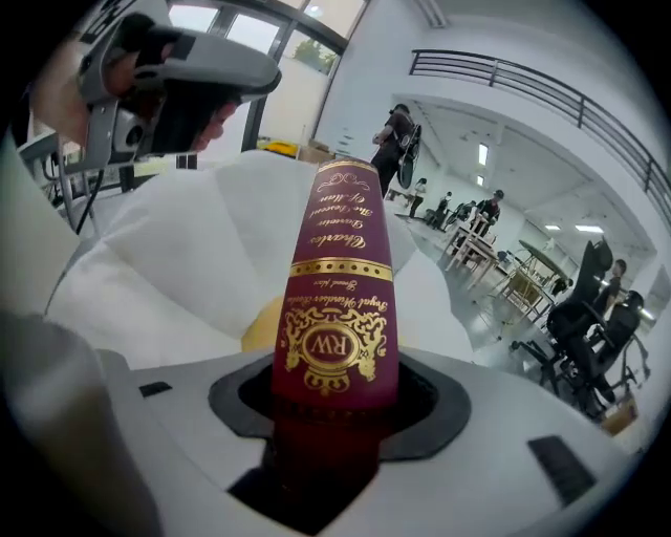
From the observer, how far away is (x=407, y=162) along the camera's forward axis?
181.4 centimetres

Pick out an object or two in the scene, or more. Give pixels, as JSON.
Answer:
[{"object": "white seat", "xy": [177, 262]}]

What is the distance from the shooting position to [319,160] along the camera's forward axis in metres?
1.93

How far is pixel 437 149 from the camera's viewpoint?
414.7 cm

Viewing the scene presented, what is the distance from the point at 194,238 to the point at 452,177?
745.5 centimetres

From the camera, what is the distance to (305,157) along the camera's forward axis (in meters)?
1.82

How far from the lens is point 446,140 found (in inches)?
136.14

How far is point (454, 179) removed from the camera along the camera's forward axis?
485.9cm

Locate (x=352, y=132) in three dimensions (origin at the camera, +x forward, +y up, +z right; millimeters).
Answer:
(2250, 2347, 264)

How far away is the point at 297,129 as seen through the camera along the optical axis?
1996 millimetres

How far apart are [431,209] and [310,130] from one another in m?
5.14

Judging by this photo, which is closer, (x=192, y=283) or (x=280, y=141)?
(x=192, y=283)

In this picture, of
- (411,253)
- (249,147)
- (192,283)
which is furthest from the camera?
(249,147)

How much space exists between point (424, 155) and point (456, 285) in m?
5.04

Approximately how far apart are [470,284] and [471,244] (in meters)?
0.52

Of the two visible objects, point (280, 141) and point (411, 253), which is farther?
point (280, 141)

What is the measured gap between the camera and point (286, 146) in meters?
2.08

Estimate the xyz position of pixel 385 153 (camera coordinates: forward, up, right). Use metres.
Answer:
(1.800, 1.525, 0.639)
